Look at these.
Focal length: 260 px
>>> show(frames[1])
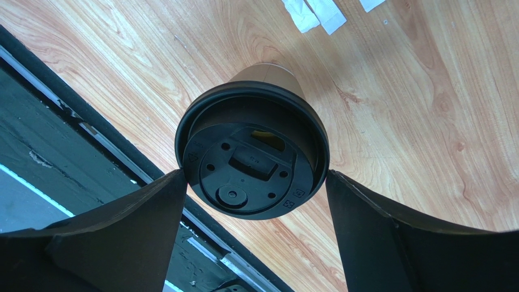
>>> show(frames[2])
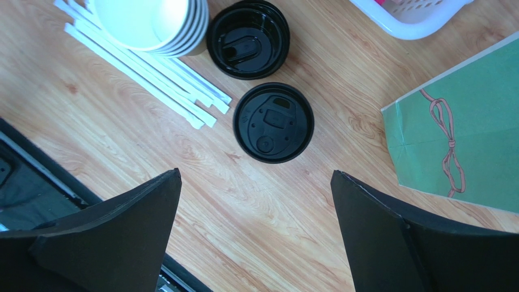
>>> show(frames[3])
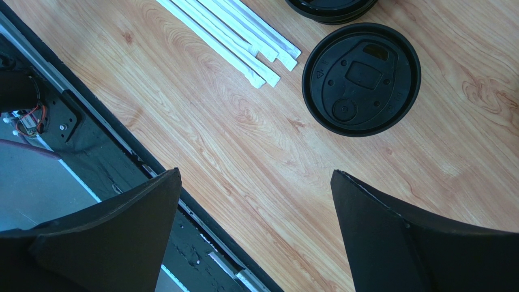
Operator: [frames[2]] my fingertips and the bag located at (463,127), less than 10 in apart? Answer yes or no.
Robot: Yes.
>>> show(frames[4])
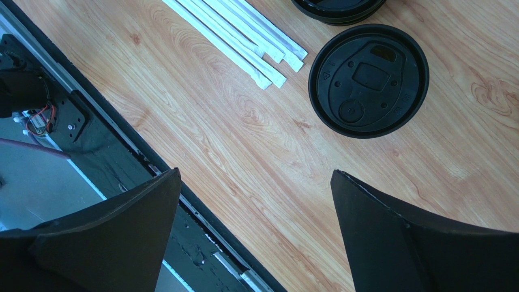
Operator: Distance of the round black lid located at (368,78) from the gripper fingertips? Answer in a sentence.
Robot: The fingertips are 4.7 in from the round black lid located at (368,78).
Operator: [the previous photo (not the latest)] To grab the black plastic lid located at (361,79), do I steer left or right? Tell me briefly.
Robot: Right.
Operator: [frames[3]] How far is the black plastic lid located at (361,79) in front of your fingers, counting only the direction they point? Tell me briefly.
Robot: Approximately 3.3 in.
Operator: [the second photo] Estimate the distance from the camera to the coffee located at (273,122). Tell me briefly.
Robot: It's about 10.9 in away.
